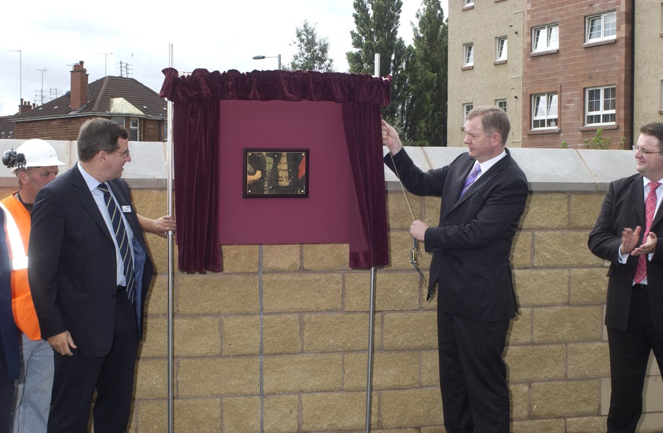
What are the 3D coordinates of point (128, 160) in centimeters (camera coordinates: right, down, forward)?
(-95, -26, 327)

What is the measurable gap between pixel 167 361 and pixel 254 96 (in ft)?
4.85

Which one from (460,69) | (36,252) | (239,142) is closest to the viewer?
(36,252)

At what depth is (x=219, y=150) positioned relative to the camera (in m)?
3.49

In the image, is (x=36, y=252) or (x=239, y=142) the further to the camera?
(x=239, y=142)

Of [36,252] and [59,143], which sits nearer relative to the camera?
[36,252]

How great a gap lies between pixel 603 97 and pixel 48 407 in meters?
23.7

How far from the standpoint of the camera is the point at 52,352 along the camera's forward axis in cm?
337

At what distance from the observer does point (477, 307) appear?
134 inches

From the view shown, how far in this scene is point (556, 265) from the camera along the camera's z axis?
14.2ft

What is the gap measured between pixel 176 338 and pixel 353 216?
1.22 meters

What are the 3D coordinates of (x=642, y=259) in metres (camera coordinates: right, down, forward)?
(1.59, 0.22, 3.57)

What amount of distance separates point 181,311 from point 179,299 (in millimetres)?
69

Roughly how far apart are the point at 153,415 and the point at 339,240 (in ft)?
4.79

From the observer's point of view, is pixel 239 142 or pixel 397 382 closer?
pixel 239 142

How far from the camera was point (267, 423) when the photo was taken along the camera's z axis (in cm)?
402

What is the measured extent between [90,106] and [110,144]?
48.2 meters

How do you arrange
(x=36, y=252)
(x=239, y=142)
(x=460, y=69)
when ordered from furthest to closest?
(x=460, y=69) → (x=239, y=142) → (x=36, y=252)

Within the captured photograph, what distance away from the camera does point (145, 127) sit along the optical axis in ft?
159

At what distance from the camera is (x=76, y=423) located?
312cm

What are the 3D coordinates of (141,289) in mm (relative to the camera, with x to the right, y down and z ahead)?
(-929, 359, 3420)

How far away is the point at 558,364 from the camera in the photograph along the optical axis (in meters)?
4.35

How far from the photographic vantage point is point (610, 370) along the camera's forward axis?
4430 millimetres
